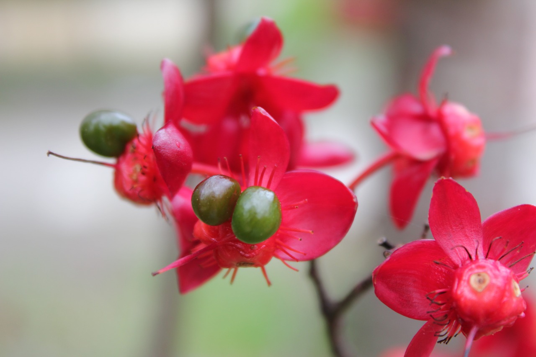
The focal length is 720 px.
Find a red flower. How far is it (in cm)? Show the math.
Pixel: (298, 209)
Endpoints: (154, 273), (331, 177)
Size in pixels = √((331 − 154)² + (273 − 177)²) = 201 px
True size ≈ 3.0 cm
Depth = focal length × true size ÷ size in pixels = 720 × 3.0 ÷ 201 = 10.7 cm
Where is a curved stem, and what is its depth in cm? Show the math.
Pixel: (81, 160)
Endpoints: (47, 153), (114, 166)
Size in pixels = √((114 − 47)² + (166 − 153)²) = 68 px
True size ≈ 1.1 cm
Depth = focal length × true size ÷ size in pixels = 720 × 1.1 ÷ 68 = 11.6 cm
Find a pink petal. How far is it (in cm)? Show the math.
Pixel: (187, 242)
Endpoints: (181, 188), (195, 288)
Size in pixels = √((195 − 181)² + (288 − 188)²) = 101 px
True size ≈ 1.6 cm
Depth = focal length × true size ÷ size in pixels = 720 × 1.6 ÷ 101 = 11.4 cm
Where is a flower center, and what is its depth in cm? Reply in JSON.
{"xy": [486, 296], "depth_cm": 9.7}
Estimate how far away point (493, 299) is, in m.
0.10
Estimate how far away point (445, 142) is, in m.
0.14
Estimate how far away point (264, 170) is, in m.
0.11
